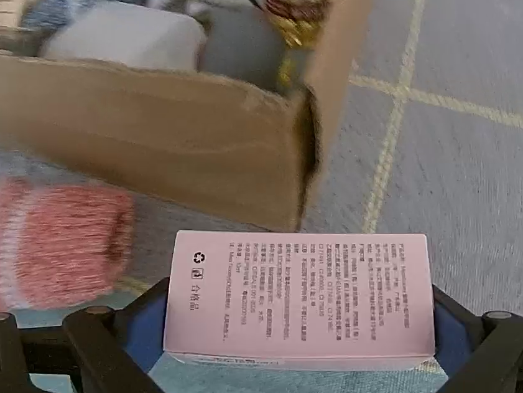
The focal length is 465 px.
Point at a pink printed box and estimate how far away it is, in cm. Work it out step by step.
Location: (301, 297)
Endpoints: (167, 299), (433, 303)
Apparent span = √((433 - 167)² + (303 - 299)²) = 266 px
Actual span ≈ 6.8 cm
Depth = focal length · actual span / apparent span = 465 · 6.8 / 266 = 11.9 cm
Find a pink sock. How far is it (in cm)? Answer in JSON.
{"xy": [49, 247], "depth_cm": 17.7}
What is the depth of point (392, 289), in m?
0.114
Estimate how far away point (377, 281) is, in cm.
11.5
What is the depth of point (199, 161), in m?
0.168
